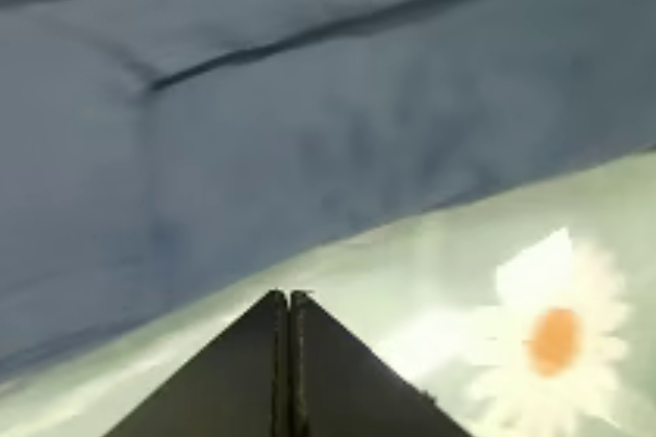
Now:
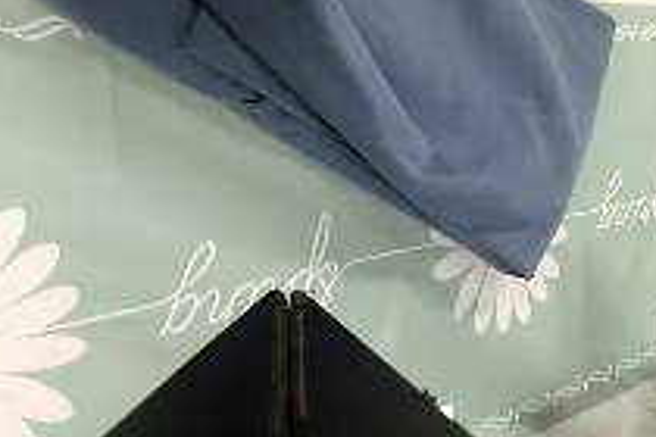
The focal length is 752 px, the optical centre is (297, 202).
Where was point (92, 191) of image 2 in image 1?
out of view
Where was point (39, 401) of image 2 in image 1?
out of view
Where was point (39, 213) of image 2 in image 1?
out of view
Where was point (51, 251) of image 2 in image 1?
out of view
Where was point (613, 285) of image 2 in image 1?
out of view
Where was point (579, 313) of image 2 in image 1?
out of view
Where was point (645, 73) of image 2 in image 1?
out of view
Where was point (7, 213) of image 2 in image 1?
out of view
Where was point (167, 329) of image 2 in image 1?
out of view
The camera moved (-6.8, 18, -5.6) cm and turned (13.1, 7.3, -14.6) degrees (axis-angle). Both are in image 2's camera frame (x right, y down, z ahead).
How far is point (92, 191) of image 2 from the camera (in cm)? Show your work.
Match in image 1: out of view, so can't triangulate
Estimated depth ≈ 30.2 cm
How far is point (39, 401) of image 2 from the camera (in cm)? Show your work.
Match in image 1: out of view, so can't triangulate
Estimated depth ≈ 29.2 cm
